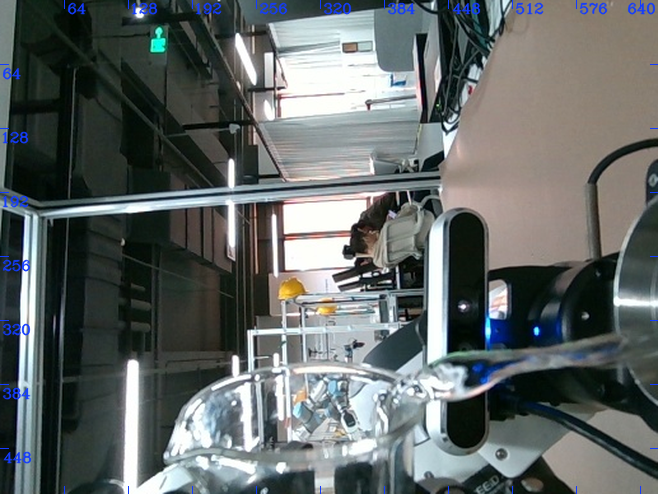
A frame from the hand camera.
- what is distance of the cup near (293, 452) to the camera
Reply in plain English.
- 4.0 inches or so.
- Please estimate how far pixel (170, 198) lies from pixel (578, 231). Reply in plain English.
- Around 44.8 inches.
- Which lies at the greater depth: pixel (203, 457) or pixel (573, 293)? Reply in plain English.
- Pixel (573, 293) is more distant.
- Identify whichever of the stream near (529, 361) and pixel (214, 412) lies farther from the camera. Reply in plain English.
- It's the stream near (529, 361).
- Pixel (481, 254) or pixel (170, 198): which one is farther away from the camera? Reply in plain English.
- That would be pixel (170, 198).
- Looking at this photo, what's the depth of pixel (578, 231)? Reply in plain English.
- The depth is 19.8 inches.
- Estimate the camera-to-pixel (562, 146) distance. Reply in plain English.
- It's roughly 21.1 inches from the lens.
